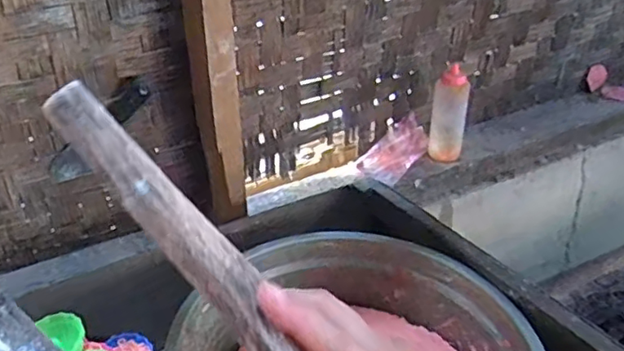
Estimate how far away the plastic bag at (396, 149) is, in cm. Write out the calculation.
Edges: (370, 177), (422, 126)
Real size ≈ 14.2 cm
Apparent size = sqrt((422 - 370)^2 + (177 - 126)^2) = 73 px
Focal length ≈ 580 px
Depth = focal length * real size / apparent size = 580 * 14.2 / 73 = 112.8 cm
